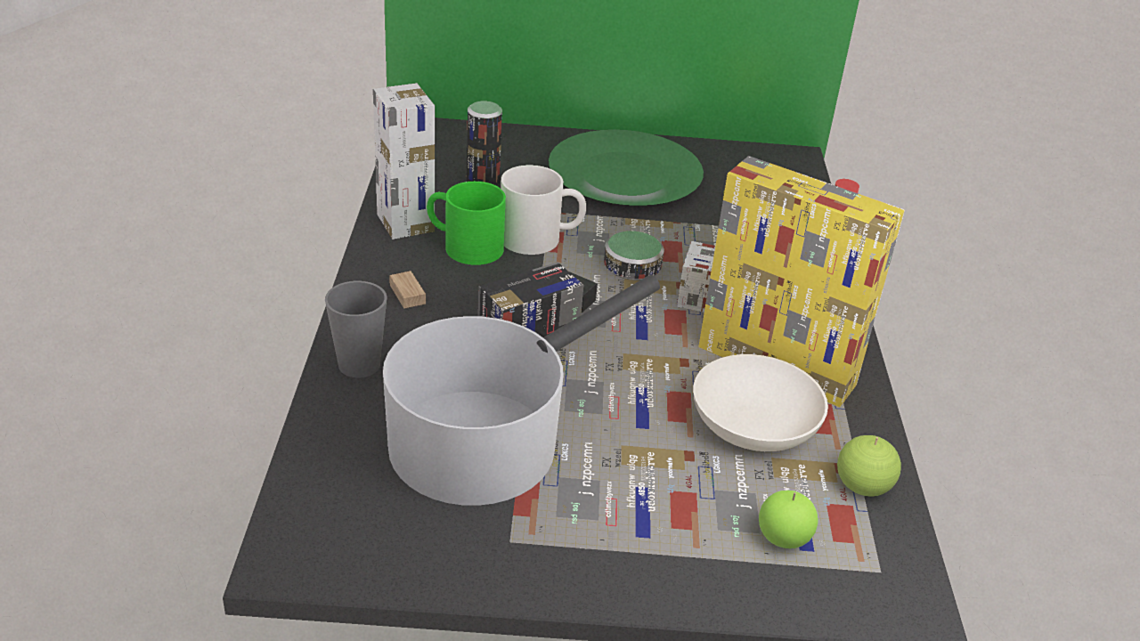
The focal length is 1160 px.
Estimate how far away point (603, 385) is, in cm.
146.6
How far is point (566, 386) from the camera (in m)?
1.458
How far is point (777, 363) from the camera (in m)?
1.455
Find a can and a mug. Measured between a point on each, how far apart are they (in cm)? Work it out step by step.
Can: at (633, 255), depth ~ 165.0 cm
Mug: at (472, 227), depth ~ 162.9 cm
Offset in the image plane ~ 23.1 cm
Depth offset = 165.0 - 162.9 = 2.1 cm
Distance = sqrt(offset in the image plane**2 + depth offset**2) = sqrt(23.1**2 + 2.1**2) = 23.2 cm
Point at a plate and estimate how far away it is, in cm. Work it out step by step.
Pixel: (626, 166)
Edges: (548, 162), (703, 172)
Size in pixels = sqrt((703 - 548)**2 + (172 - 162)**2) = 155 px
Physical size ~ 25.4 cm
Depth = focal length * physical size / size in pixels = 1160 * 25.4 / 155 = 190.1 cm
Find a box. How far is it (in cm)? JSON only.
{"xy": [533, 298], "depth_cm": 147.8}
